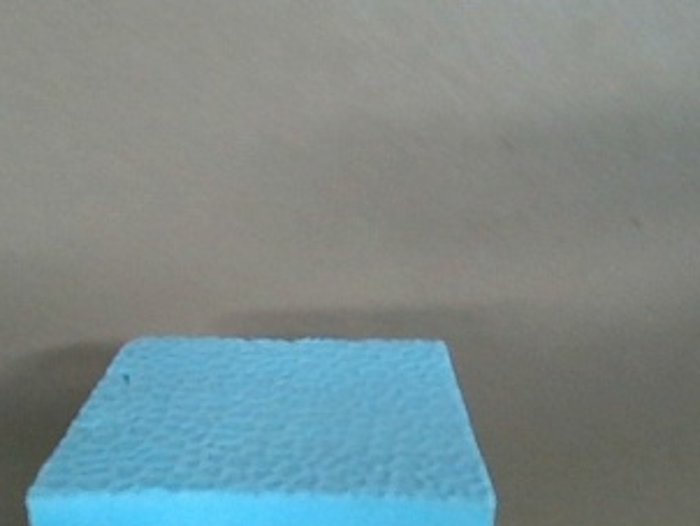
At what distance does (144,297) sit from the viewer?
191mm

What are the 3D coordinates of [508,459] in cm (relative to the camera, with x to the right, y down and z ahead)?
(3.8, 4.8, 21.7)

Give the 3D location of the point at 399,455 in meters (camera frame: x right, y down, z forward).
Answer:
(0.007, 0.026, 0.122)

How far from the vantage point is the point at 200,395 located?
0.14 metres

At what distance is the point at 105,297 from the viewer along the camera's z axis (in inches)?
7.46

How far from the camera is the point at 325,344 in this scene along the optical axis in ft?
0.54

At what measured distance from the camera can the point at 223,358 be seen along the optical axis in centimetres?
15.5

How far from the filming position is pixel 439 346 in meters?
0.17

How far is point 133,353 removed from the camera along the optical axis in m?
0.16

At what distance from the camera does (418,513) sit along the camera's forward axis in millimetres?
112

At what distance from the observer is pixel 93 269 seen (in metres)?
0.19

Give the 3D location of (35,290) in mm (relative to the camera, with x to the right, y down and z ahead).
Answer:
(-66, 6, 186)
